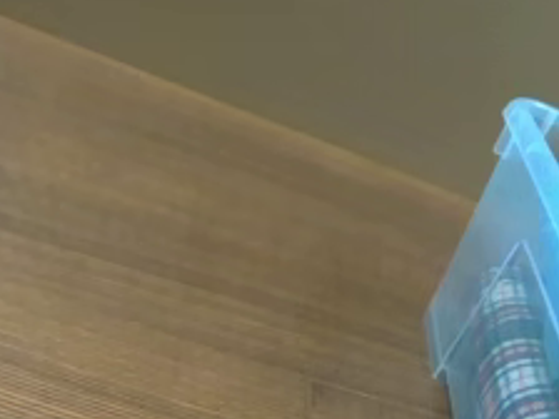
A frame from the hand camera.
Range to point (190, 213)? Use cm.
about 47.4 cm

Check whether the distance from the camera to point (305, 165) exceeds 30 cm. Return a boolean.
true

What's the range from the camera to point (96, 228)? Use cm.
about 42.7 cm

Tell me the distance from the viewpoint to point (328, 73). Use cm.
about 61.3 cm

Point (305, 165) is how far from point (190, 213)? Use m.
about 0.140 m

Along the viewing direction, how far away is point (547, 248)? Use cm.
about 34.2 cm

